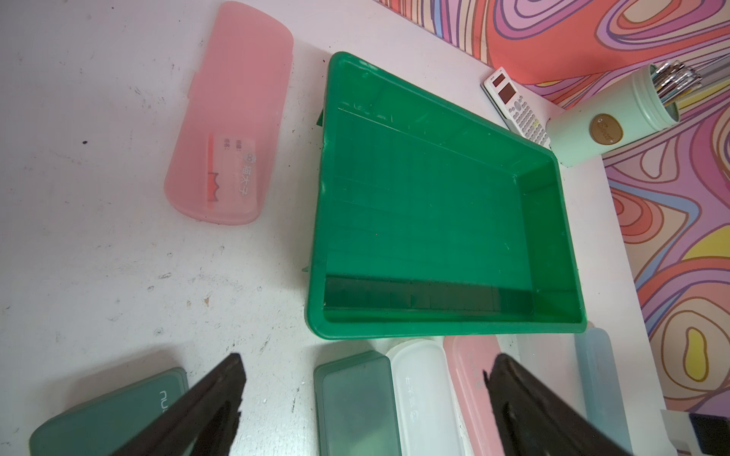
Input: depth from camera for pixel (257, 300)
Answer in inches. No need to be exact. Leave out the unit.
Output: 9
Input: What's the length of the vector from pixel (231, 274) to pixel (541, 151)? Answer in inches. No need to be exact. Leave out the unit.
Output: 17
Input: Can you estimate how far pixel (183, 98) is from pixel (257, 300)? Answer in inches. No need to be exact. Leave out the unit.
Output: 7
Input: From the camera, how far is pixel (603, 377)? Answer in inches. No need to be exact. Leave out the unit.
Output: 16
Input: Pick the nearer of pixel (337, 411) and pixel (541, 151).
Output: pixel (337, 411)
